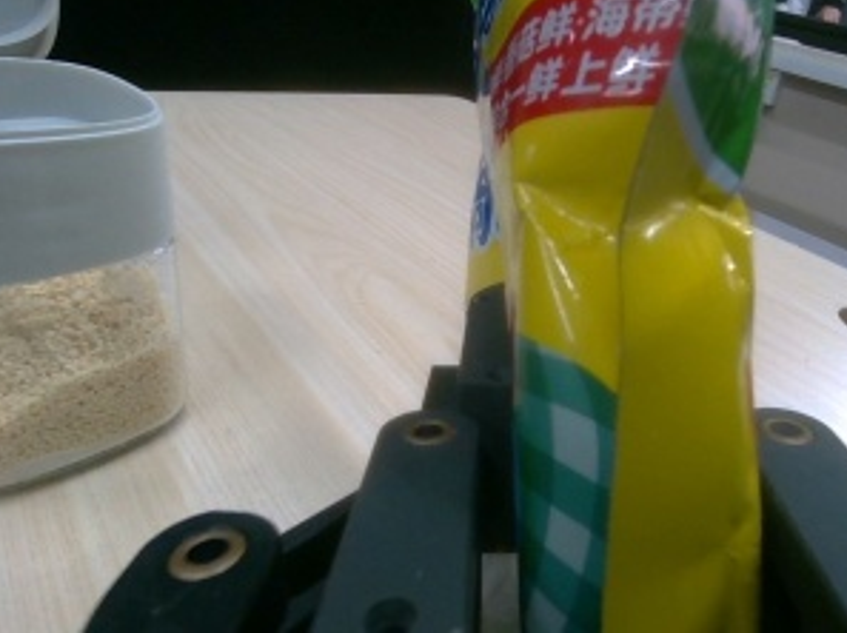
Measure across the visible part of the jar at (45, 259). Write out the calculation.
Real span ≈ 12.2 cm
Edge pixels: (45, 64), (45, 474)
Apparent span = 474 − 64 = 410 px
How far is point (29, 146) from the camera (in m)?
0.137
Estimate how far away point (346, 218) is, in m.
0.383
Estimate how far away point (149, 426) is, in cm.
19.7
